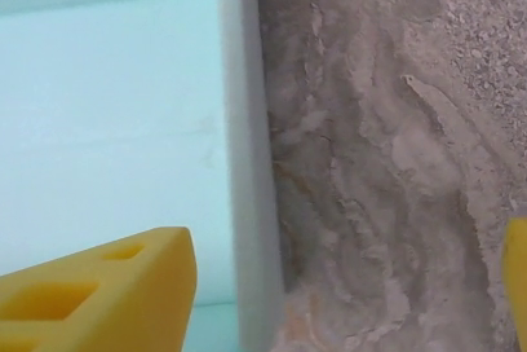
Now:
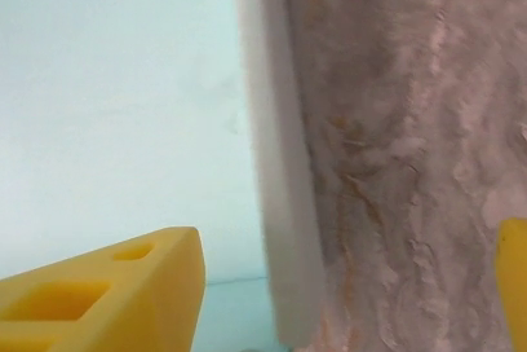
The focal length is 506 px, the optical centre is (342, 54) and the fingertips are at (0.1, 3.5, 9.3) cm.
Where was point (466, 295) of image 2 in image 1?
[400, 234]
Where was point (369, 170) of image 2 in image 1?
[287, 150]
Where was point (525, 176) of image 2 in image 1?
[419, 117]
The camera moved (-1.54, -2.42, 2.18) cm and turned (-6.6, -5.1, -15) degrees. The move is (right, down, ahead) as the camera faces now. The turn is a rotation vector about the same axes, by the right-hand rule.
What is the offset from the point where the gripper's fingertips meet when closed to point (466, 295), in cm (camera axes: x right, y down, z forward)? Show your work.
Match in image 1: (400, 234)
Lens distortion: small
Corrected for the turn = (400, 234) rotated by (6.6, 5.1, 15) degrees = (403, 187)
Shift in y = 187 - 295 = -108 px
Pixels from centre = 187 - 54 = 133 px
Depth = (focal length * move down - pixels from centre * move ahead) / shift = (506 * (-2.42) - 133 * 2.18) / (-108) = (-1224.52 - 289.94) / (-108) = -1514.46 / (-108) = 14.0 cm
Right of the camera = (x - centre x) * depth / focal length = (466 - 342) * 14.0 / 506 = 3.4 cm
Down from the camera = (y - centre y) * depth / focal length = (295 - 54) * 14.0 / 506 = 6.7 cm
From the fingertips = (right, down, depth) - fingertips = (3.4, 6.7, 14.0) - (0.1, 3.5, 9.3) = (3.3, 3.2, 4.7) cm
Between the fingers? no
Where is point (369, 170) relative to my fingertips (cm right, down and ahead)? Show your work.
Match in image 1: (287, 150)
Lens distortion: small
Corrected for the turn = (287, 150) rotated by (6.6, 5.1, 15) degrees = (317, 80)
Shift in y = 80 - 170 = -90 px
Pixels from centre = 80 - 54 = 26 px
Depth = (focal length * move down - pixels from centre * move ahead) / shift = (506 * (-2.42) - 26 * 2.18) / (-90) = (-1224.52 - 56.68) / (-90) = -1281.2 / (-90) = 14.2 cm
Right of the camera = (x - centre x) * depth / focal length = (369 - 342) * 14.2 / 506 = 0.8 cm
Down from the camera = (y - centre y) * depth / focal length = (170 - 54) * 14.2 / 506 = 3.3 cm
From the fingertips = (right, down, depth) - fingertips = (0.8, 3.3, 14.2) - (0.1, 3.5, 9.3) = (0.7, -0.2, 4.9) cm
Between the fingers? no
